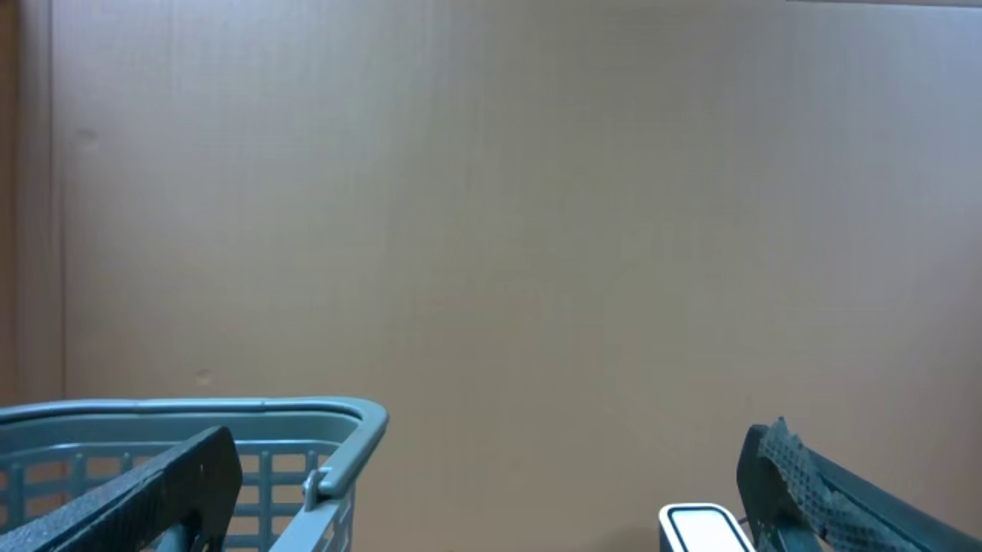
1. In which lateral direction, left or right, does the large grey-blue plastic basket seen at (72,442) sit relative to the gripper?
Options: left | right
left
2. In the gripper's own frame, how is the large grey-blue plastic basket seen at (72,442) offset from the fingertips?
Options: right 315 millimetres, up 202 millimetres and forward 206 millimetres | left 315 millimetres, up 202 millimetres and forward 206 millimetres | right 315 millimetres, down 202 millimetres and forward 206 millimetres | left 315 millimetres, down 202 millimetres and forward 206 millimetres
left 315 millimetres, down 202 millimetres and forward 206 millimetres
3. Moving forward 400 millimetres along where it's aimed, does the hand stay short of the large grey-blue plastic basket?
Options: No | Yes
No
